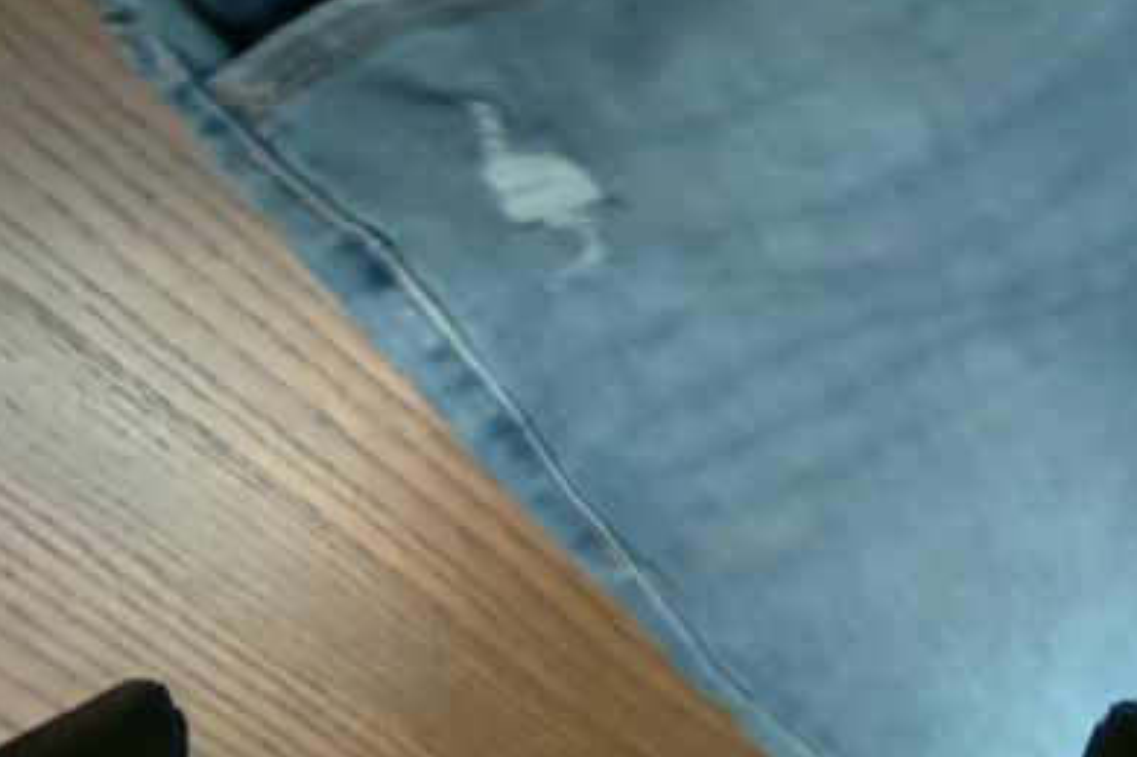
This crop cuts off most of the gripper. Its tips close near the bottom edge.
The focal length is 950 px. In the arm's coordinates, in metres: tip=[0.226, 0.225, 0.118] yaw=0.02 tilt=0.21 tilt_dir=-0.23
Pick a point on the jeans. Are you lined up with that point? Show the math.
Jeans: pixel (939, 232)
Going straight down, the gripper lands at: (514, 271)
Gap right in the picture ≈ 0.099 m
Gap up in the picture ≈ 0.003 m
Picture right, in the arm's axes = (cos(yaw), sin(yaw)) = (cos(0.02), sin(0.02)) = (1.000, 0.020)
Picture up, in the arm's axes = (-sin(yaw), cos(yaw)) = (-0.020, 1.000)
Move = gap right · picture right + gap up · picture up = 0.099 · (1.000, 0.020) + 0.003 · (-0.020, 1.000) = (0.099, 0.005) m
Target = tip + move = (0.226, 0.225) + (0.099, 0.005) = (0.325, 0.230) m
Length of the move = √(0.099² + 0.005²) = 0.099 m
Lined up (within 0.02 m)? 0.099 ≥ 0.02, so no
